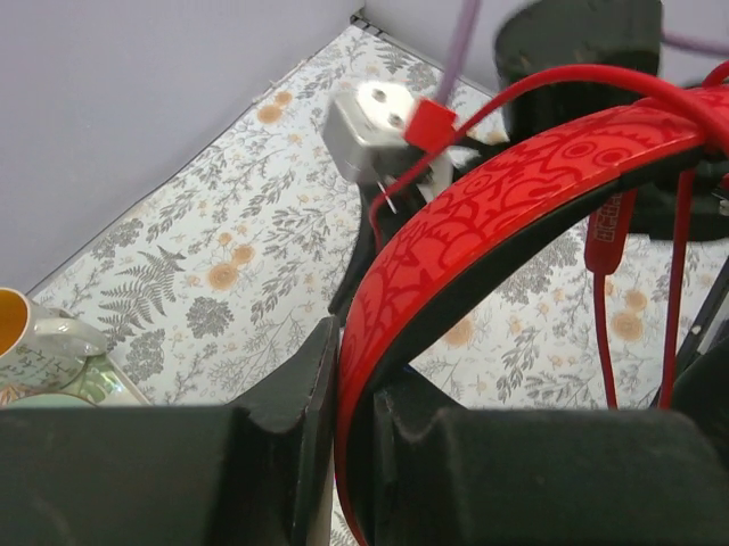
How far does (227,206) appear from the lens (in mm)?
653

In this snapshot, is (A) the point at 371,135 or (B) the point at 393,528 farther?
(A) the point at 371,135

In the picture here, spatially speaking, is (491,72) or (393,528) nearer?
(393,528)

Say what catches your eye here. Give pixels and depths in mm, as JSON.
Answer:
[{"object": "bright red headband", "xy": [491, 216], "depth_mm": 82}]

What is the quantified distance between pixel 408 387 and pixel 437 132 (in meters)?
0.145

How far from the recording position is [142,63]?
559 millimetres

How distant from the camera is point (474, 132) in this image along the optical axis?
0.698 meters

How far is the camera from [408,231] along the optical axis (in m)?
0.099

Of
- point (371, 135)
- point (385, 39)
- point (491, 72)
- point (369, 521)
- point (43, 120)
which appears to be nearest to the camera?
point (369, 521)

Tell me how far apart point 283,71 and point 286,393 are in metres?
0.782

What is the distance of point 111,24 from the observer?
503 millimetres

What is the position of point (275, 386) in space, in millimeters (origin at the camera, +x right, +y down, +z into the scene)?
(-16, 22, 90)

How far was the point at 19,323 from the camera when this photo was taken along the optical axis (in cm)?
49.7

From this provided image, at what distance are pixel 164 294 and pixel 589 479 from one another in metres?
0.628

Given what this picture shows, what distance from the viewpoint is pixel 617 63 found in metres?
0.187

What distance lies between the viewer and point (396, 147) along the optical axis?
19.9 centimetres

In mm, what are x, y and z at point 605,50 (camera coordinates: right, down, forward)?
(105, -95, 185)

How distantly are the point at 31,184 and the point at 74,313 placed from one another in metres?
0.170
